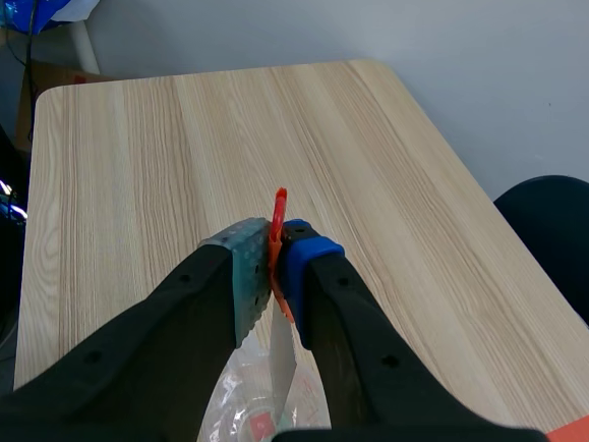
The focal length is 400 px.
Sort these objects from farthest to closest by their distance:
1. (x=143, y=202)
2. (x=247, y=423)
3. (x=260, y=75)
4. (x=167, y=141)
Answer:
1. (x=260, y=75)
2. (x=167, y=141)
3. (x=143, y=202)
4. (x=247, y=423)

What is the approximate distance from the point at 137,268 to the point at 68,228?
0.102 meters

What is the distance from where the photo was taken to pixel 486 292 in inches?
18.44

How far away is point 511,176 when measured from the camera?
32.65 inches

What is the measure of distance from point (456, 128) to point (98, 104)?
64.8cm

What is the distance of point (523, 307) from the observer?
0.460m

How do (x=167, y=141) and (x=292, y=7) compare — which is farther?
(x=292, y=7)

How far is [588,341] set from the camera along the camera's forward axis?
439 millimetres

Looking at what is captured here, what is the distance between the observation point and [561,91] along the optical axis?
673mm

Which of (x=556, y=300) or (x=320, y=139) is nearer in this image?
(x=556, y=300)

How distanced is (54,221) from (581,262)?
0.649 metres

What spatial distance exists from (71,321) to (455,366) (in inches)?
15.70

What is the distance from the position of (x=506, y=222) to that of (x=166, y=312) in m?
0.561

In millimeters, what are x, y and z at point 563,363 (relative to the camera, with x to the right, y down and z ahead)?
(297, 157, 421)

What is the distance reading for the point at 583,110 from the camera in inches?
26.89

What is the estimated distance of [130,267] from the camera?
1.480 ft

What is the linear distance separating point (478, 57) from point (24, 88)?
0.929 metres

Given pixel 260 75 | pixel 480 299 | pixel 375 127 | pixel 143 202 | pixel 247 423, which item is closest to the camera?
pixel 247 423

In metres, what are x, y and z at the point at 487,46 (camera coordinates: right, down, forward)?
(0.331, -0.300, 0.663)

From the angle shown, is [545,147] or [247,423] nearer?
[247,423]

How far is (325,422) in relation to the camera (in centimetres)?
36.9

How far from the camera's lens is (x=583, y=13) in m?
0.589

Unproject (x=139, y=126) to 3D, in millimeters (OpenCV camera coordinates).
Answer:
(-225, -137, 589)
